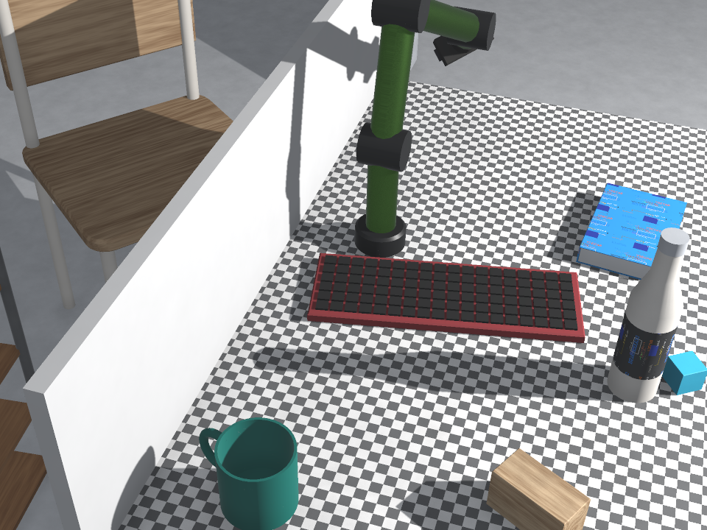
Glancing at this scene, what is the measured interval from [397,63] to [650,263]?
0.447m

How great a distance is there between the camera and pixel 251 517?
98.8 cm

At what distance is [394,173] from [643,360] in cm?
40.7

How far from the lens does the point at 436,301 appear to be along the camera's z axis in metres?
1.266

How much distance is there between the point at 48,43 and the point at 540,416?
1.320m

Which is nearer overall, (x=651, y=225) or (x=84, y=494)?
(x=84, y=494)

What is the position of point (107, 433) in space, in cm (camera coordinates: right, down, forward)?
(-23.9, 16.3, 93.1)

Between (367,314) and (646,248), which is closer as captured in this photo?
(367,314)

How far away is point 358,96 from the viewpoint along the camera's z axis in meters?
1.605

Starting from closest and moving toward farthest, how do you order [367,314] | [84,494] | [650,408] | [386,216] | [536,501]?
1. [84,494]
2. [536,501]
3. [650,408]
4. [367,314]
5. [386,216]

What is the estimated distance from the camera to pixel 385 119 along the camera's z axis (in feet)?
4.081

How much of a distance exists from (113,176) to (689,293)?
3.838ft

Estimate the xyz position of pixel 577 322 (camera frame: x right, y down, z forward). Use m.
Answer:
(0.291, 0.075, 1.243)

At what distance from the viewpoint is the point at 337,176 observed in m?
1.518

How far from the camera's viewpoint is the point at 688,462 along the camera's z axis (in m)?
1.086

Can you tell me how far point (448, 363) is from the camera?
120.2cm

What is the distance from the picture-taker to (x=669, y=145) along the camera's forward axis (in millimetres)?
1607
